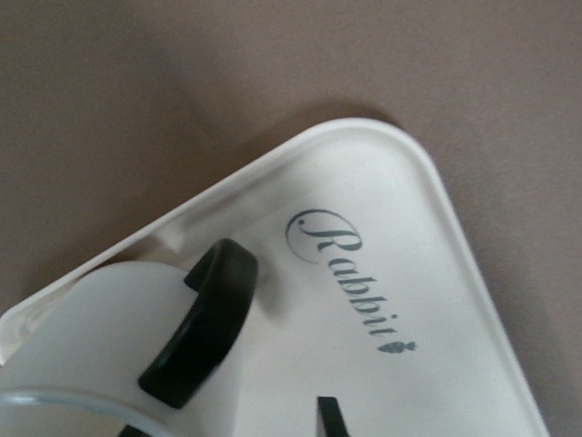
The cup @ x=86, y=366: nearer than 40 millimeters to the end effector's fingertips?
Answer:
No.
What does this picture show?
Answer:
A white cup with a black handle sits on a white tray with the word "Rabbit" printed on it.
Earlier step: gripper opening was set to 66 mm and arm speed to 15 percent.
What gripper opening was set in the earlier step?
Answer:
66 mm
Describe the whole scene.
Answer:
A white tray with rounded corners and a raised rim lies on a plain brownish-grey surface. A white cup with a black handle is on the tray at the lower left, and decorative grey lettering reading "Rabbit" is printed near the tray's corner. A small dark tip pokes in at the bottom edge of the view.
